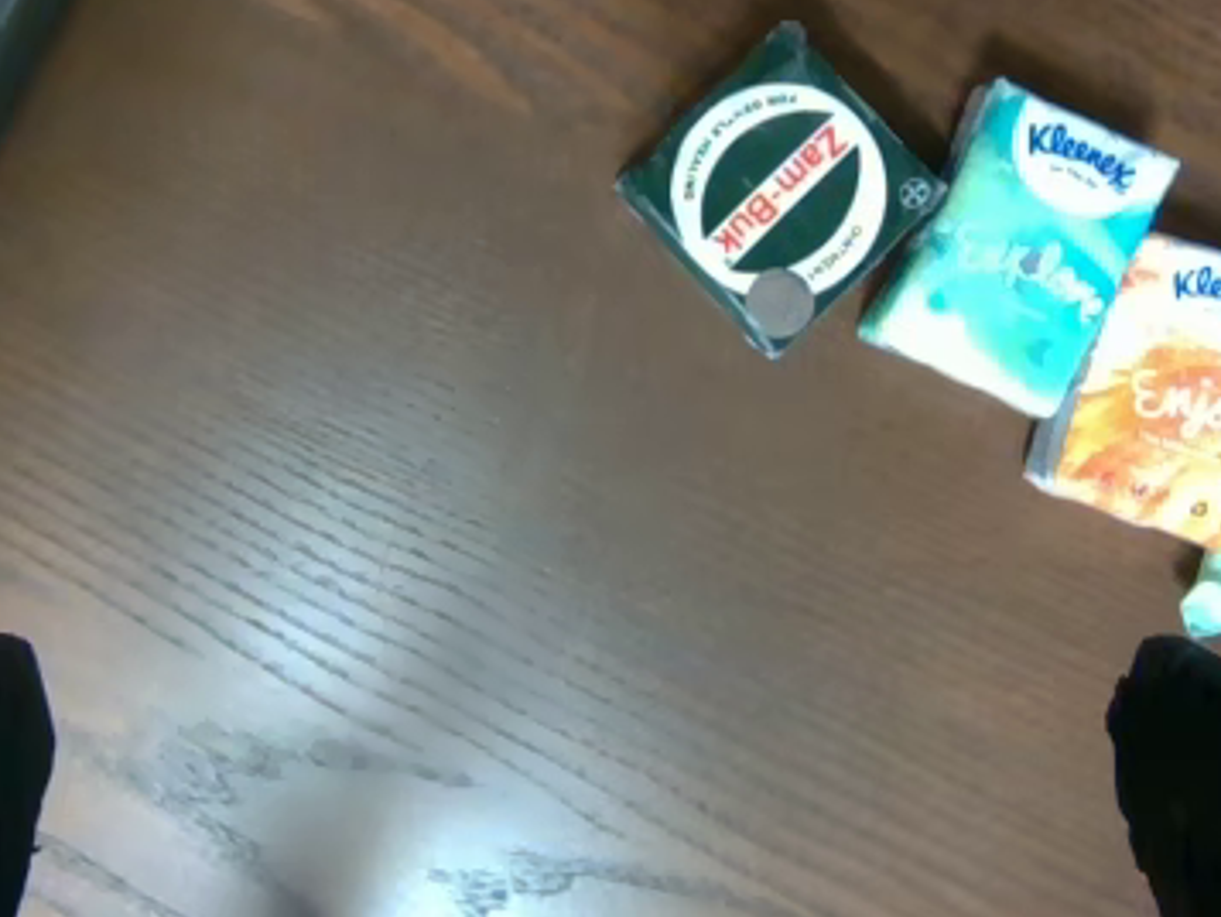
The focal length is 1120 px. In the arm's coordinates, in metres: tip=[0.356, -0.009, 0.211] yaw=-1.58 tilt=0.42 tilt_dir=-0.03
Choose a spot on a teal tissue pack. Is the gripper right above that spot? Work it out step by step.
Teal tissue pack: pixel (990, 309)
Going straight down, the gripper lands at: (557, 404)
Gap right in the image ~ 0.109 m
Gap up in the image ~ 0.029 m
Image right, in the arm's axes = (cos(yaw), sin(yaw)) = (cos(-1.58), sin(-1.58)) = (-0.009, -1.000)
Image up, in the arm's axes = (-sin(yaw), cos(yaw)) = (1.000, -0.009)
Move = gap right * image right + gap up * image up = 0.109 * (-0.009, -1.000) + 0.029 * (1.000, -0.009) = (0.028, -0.109) m
New position = tip + move = (0.356, -0.009) + (0.028, -0.109) = (0.384, -0.118) m
Length of the move = sqrt(0.028**2 + (-0.109)**2) = 0.113 m
Lined up (within 0.02 m)? 0.113 >= 0.02, so no
